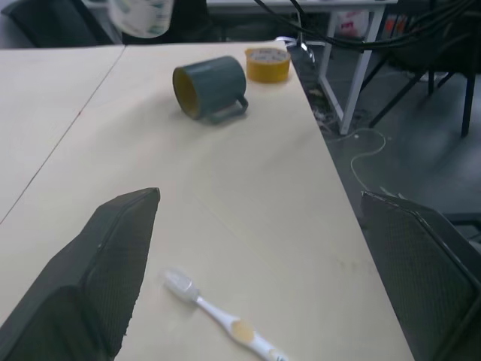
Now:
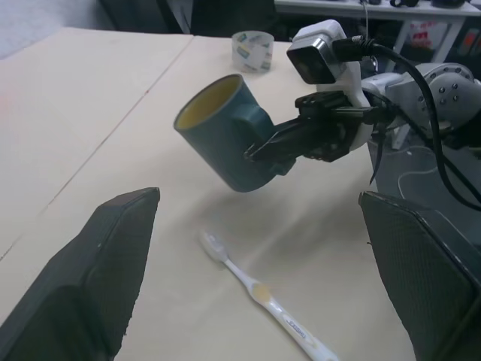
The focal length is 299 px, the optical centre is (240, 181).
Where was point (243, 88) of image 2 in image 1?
moved
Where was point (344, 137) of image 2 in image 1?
moved
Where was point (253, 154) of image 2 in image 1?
moved
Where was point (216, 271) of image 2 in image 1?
[187, 313]
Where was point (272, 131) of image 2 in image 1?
moved
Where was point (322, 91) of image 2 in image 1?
moved
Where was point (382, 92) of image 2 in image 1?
moved
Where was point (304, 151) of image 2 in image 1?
moved
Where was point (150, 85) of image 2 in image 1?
[83, 106]
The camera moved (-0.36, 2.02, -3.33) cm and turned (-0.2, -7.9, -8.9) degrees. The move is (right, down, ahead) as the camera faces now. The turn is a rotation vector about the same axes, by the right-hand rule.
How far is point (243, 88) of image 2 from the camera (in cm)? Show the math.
Match in image 1: it moved, so can't triangulate
Estimated depth: about 27.9 cm
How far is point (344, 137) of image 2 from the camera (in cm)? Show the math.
Match in image 1: it moved, so can't triangulate
Estimated depth: about 28.2 cm
